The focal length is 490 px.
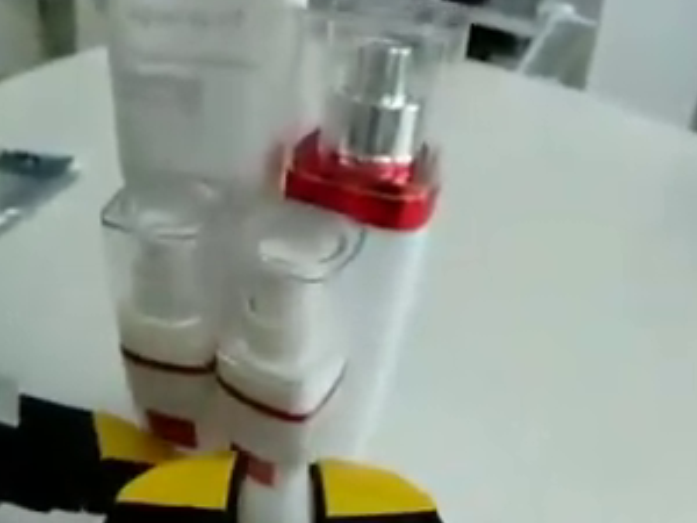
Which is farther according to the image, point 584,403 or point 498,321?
point 498,321

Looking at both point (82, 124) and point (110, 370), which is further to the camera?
point (82, 124)

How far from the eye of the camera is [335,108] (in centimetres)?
11.2

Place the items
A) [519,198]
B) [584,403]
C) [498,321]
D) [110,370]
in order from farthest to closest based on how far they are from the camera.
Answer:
[519,198] → [498,321] → [584,403] → [110,370]

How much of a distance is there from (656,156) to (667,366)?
50.2 cm

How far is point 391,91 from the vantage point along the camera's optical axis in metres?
0.106

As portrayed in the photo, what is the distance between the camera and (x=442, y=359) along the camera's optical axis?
0.826 feet

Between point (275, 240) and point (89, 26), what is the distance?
2.962 meters

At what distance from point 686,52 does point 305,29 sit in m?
3.032

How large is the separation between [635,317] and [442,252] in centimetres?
14.9

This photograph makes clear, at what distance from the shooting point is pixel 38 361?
20.4cm

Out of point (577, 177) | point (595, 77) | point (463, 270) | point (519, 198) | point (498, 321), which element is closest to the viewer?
point (498, 321)

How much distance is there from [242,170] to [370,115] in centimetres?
3.7

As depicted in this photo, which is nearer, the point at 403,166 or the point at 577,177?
the point at 403,166

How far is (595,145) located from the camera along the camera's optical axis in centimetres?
60.8

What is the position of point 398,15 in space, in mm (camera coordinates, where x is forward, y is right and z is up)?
(100, 13, 55)

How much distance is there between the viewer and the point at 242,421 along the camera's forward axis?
0.118m

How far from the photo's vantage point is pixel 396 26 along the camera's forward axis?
10.0 cm

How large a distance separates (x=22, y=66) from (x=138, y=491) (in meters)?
3.728

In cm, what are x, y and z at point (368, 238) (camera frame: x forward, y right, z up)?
(11.2, 0.5, 0.5)

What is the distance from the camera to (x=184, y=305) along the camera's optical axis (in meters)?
0.109

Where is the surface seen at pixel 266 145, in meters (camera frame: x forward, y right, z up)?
(0.120, -0.020, 0.029)

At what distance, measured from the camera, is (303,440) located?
0.382ft
